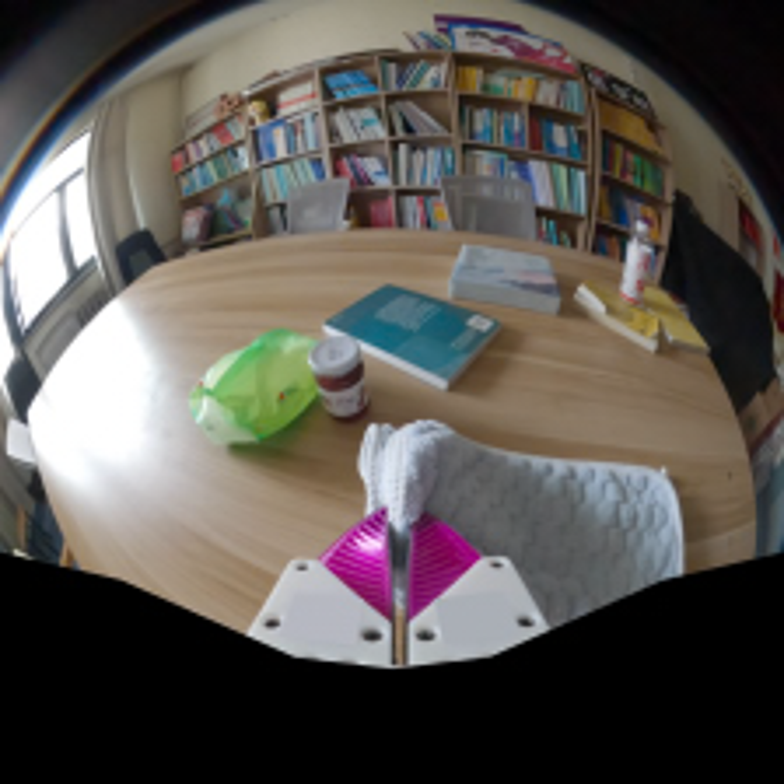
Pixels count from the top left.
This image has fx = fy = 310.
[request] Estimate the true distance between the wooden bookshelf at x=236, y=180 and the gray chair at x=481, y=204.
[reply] About 2.029 m.
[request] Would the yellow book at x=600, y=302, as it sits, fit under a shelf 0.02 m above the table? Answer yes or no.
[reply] No.
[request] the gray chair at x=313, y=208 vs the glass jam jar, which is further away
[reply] The gray chair.
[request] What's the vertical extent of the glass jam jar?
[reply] About 0.093 m.
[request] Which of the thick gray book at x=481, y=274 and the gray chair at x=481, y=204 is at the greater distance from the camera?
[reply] The gray chair.
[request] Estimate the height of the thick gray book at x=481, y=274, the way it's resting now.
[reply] About 0.047 m.
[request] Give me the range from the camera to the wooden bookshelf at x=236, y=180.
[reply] About 1.807 m.
